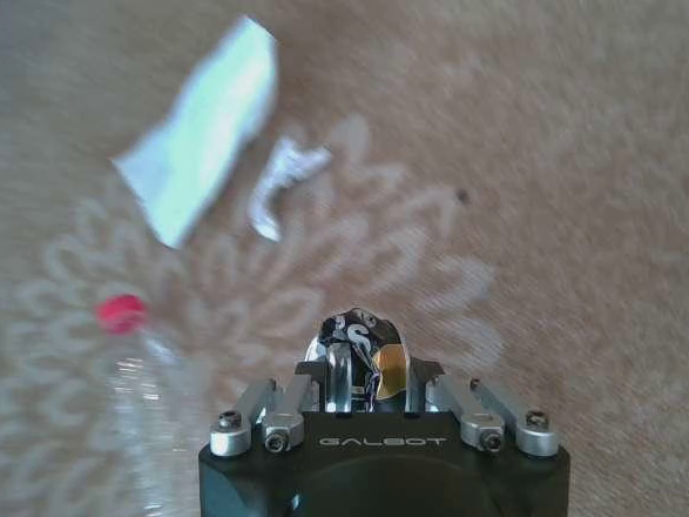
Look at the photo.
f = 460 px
The z-distance from the camera to the spot at pixel (x=134, y=80) is 45.9 centimeters.
Measured from the camera, the red cap @ (x=122, y=313) is 33.3 centimeters away.
The scene depth at the spot at pixel (x=639, y=404) is 25.3 centimeters.
The camera sees the spot at pixel (x=454, y=246) at a depth of 31.1 centimeters.
